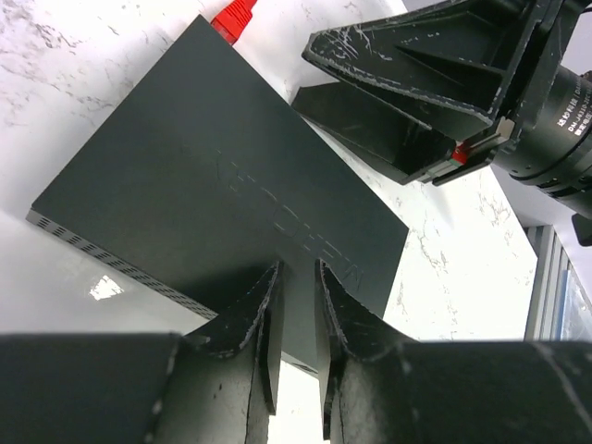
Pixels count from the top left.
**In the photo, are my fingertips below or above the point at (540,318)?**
Above

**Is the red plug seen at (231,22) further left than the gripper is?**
Yes

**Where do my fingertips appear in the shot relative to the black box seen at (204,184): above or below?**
Below

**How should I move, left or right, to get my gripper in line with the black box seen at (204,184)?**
Left

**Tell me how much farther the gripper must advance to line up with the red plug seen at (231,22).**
3.7 inches

